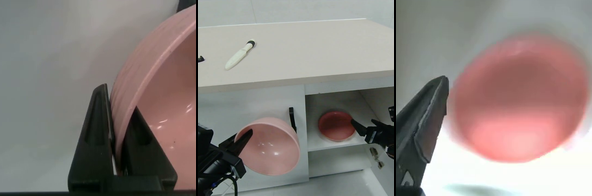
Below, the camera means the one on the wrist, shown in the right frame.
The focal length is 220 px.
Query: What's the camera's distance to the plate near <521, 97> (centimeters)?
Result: Looks like 29.3 cm.
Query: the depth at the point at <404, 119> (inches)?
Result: Estimated at 3.6 in.
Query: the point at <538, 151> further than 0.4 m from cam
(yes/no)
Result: No.
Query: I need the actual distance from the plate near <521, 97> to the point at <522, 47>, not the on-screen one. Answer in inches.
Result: About 3.5 in apart.
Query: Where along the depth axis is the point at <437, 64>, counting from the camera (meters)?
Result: The camera is 0.402 m from the point at <437, 64>.
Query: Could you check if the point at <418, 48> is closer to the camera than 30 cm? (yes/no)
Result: No.
